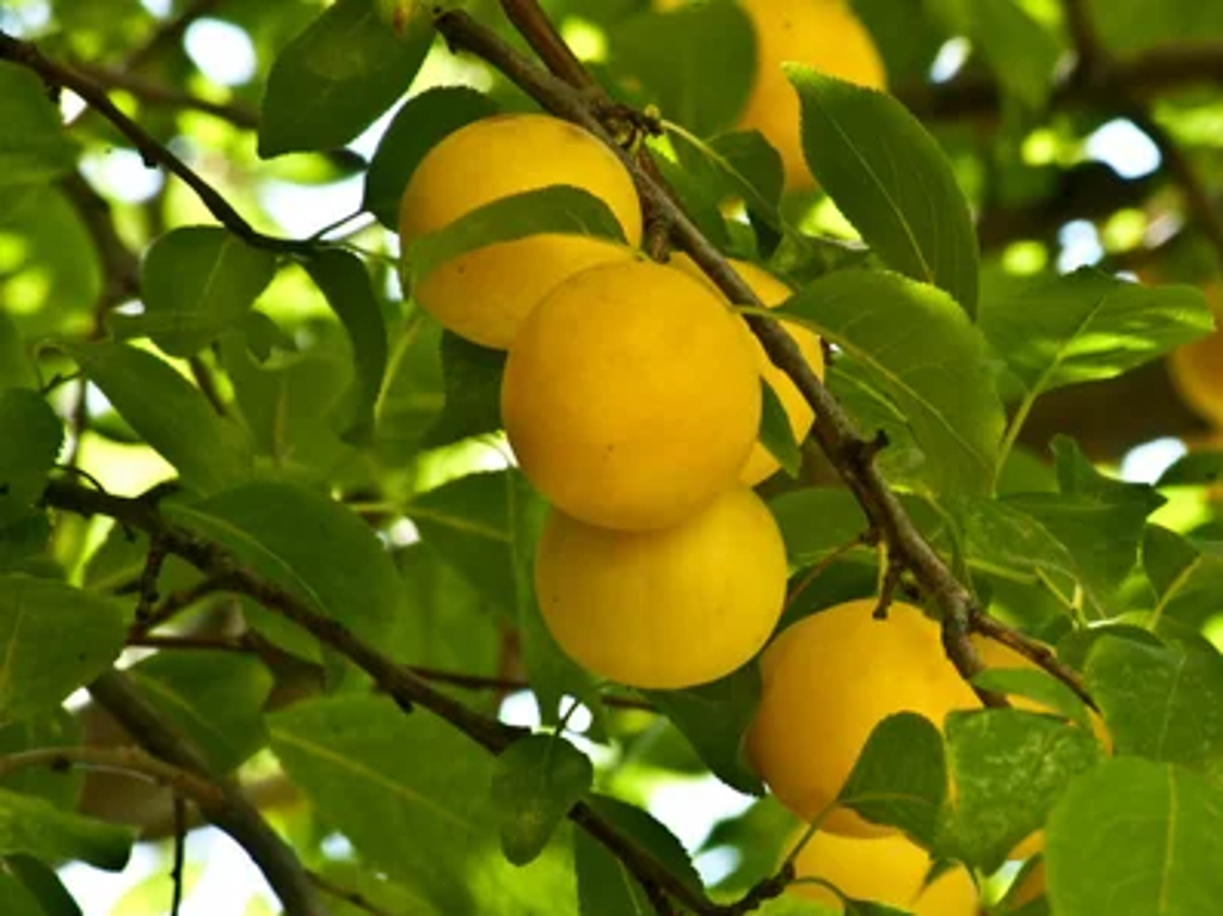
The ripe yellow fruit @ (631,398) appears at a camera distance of 51.3 cm.
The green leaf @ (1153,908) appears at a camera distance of 46.9 cm.
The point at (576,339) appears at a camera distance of 51.5 cm.
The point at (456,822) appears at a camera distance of 68.6 cm.
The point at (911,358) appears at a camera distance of 54.3 cm.
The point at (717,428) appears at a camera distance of 52.0 cm.
